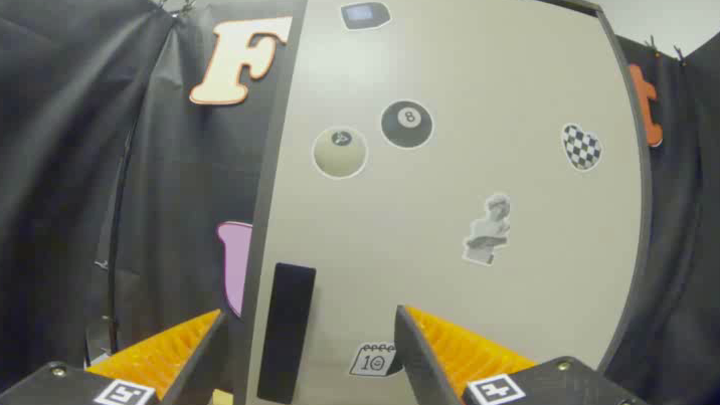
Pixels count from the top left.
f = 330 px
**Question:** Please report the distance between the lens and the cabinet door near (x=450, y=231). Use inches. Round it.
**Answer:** 9 in.

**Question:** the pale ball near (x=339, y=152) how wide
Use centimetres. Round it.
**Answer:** 4 cm.

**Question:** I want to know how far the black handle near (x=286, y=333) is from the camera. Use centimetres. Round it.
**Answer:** 23 cm.

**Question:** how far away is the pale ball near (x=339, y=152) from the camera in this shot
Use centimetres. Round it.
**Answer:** 25 cm.

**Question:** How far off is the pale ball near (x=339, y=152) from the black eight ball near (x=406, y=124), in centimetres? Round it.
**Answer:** 6 cm.

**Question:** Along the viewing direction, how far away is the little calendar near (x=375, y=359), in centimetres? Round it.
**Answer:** 22 cm.

